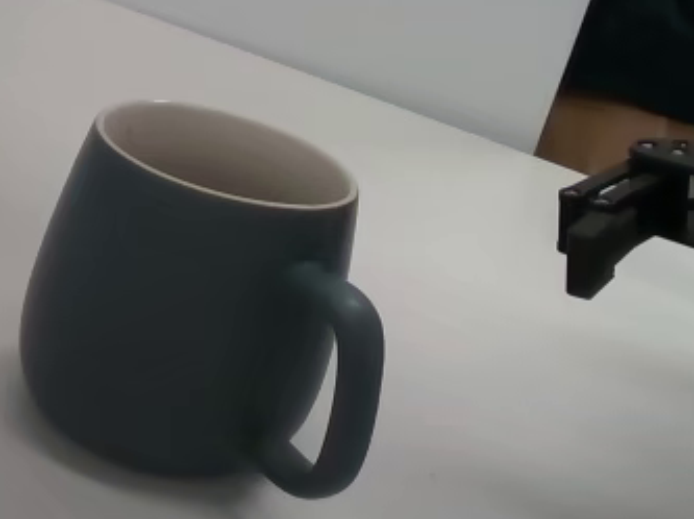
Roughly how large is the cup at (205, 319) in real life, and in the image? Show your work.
Actual size ≈ 12.0 cm
Edge pixels: (182, 477), (236, 114)
Apparent size = √((236 - 182)² + (477 - 114)²) = 367 px
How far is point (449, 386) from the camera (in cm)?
47.3
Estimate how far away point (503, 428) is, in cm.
45.4
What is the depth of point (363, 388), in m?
0.33
